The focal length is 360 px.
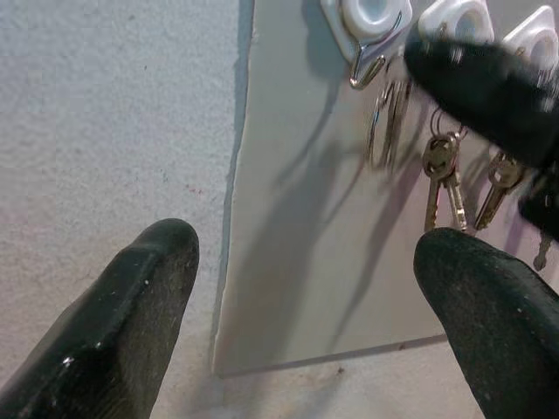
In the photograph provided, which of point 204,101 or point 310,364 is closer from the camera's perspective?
point 204,101

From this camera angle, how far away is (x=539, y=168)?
0.126 meters

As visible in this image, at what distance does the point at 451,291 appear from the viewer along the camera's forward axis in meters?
0.084

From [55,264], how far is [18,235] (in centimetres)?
1.8

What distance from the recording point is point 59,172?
13.4 centimetres

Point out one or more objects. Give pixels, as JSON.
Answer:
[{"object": "key ring", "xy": [386, 122]}]

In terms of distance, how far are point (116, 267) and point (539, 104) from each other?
5.32 inches

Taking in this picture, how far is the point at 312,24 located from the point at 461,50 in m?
0.061

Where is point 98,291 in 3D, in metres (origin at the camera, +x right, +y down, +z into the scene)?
(-0.034, 0.015, 0.064)

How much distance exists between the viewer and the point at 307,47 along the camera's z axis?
152 mm

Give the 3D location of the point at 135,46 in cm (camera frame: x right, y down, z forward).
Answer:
(-5.5, -6.1, 13.0)

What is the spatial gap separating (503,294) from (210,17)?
135mm

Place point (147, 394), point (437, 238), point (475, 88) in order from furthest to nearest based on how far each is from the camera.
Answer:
point (475, 88), point (437, 238), point (147, 394)

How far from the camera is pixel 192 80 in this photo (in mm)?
142

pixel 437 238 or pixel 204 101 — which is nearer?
pixel 437 238

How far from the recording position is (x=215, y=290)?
6.98 inches

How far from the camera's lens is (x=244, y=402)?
8.31 inches

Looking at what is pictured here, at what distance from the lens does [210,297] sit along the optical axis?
178mm
